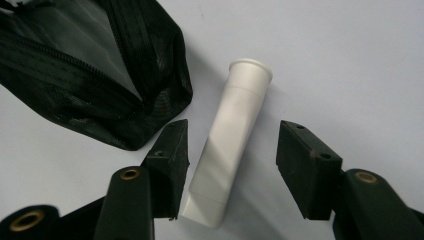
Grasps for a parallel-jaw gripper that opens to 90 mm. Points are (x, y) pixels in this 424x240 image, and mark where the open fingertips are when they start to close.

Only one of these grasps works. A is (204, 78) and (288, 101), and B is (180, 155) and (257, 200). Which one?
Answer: B

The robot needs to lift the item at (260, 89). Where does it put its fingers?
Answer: [[200, 136], [255, 157]]

